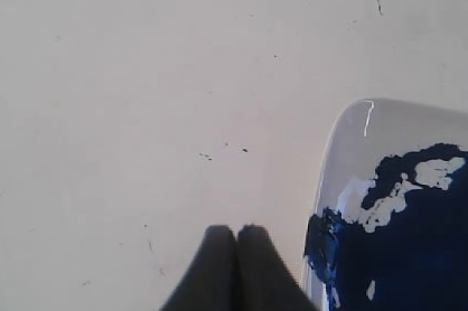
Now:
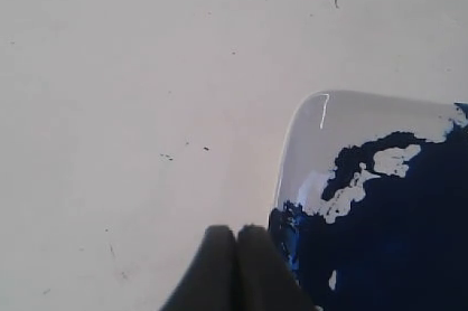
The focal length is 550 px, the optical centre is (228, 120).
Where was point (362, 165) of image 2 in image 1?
[403, 175]
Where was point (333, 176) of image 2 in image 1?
[373, 185]
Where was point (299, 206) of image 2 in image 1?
[338, 213]
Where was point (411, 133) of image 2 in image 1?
[455, 145]
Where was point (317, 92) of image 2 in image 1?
[360, 99]
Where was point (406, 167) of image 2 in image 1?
[450, 180]
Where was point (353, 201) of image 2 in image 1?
[393, 212]
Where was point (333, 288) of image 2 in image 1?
[371, 298]
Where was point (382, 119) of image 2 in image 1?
[425, 129]
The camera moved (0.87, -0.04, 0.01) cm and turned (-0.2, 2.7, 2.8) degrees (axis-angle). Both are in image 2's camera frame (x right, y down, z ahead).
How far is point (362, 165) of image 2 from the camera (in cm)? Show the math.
Same point in image 1: (403, 175)
Lens distortion: small
Without the rotation = (403, 175) rotated by (0.2, -2.7, -2.8) degrees = (377, 164)
Shift in x = 377 - 362 = 15 px
Pixels from centre = 377 - 228 = 149 px
Depth = (focal length * move right - pixels from centre * move ahead) / shift = (550 * 0.87 - 149 * 0.01) / 15 = (478.5 - 1.49) / 15 = 477.01 / 15 = 31.8 cm
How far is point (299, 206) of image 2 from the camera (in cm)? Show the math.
Same point in image 1: (338, 213)
Lens distortion: small
Without the rotation = (338, 213) rotated by (0.2, -2.7, -2.8) degrees = (316, 205)
Shift in x = 316 - 299 = 17 px
Pixels from centre = 316 - 228 = 88 px
Depth = (focal length * move right - pixels from centre * move ahead) / shift = (550 * 0.87 - 88 * 0.01) / 17 = (478.5 - 0.88) / 17 = 477.62 / 17 = 28.1 cm
